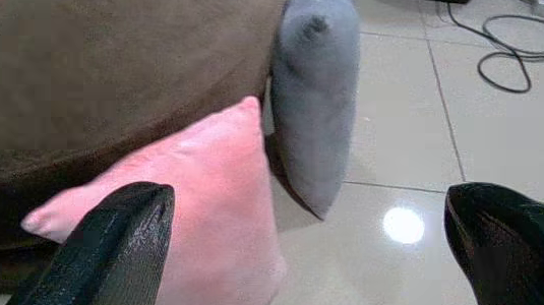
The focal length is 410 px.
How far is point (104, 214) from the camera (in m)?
0.078
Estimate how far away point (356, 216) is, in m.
0.815
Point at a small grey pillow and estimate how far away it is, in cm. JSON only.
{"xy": [315, 58], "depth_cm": 59.6}
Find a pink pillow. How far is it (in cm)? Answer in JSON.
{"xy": [225, 266], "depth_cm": 50.5}
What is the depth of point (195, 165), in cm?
45.5
